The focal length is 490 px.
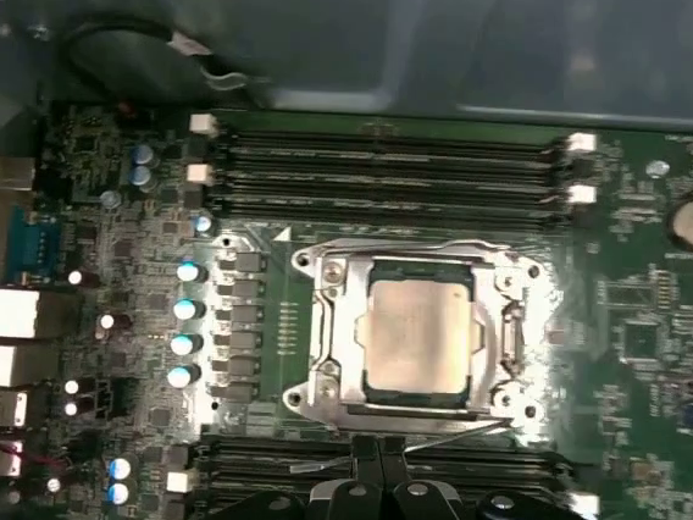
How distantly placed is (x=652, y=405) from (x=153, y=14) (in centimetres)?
23.1

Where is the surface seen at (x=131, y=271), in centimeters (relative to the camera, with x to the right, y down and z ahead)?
(-8.8, 0.5, 19.7)

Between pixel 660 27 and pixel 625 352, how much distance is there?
4.73 inches

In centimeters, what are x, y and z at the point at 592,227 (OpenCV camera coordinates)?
(10.2, -1.3, 20.0)

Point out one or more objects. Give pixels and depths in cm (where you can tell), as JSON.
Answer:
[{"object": "cpu cover", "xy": [495, 294], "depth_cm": 19.0}, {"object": "thin wire lever", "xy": [430, 443]}]

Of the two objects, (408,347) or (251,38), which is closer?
(251,38)

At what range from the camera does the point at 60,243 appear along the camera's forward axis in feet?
0.650

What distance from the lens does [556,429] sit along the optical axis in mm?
191

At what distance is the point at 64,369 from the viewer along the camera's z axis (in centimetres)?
19.2

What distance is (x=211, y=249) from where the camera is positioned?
198mm

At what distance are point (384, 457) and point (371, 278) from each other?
0.076 m

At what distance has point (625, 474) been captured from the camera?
0.189 m

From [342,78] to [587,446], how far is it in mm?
174

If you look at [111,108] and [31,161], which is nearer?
[31,161]

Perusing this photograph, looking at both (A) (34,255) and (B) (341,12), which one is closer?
(B) (341,12)

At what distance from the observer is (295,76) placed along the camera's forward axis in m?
0.188

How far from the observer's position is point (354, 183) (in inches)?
7.85

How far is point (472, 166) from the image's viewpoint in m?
0.200
